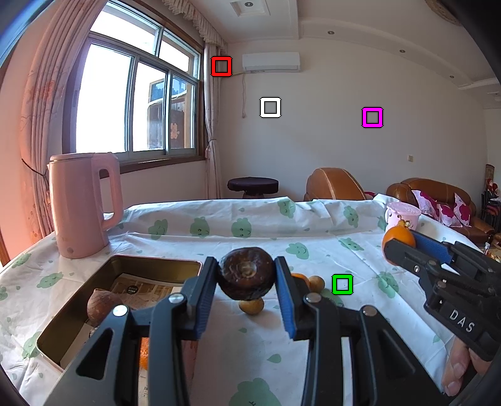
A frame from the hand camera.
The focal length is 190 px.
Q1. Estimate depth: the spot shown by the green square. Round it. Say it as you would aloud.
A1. Ten inches

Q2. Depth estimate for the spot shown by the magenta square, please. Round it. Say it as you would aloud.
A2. Seventy-seven inches

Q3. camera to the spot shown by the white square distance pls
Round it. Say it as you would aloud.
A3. Eighty-nine inches

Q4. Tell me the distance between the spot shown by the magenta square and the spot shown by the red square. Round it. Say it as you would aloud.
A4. Eighty-nine inches

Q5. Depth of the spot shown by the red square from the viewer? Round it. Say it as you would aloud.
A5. Eighty-six inches

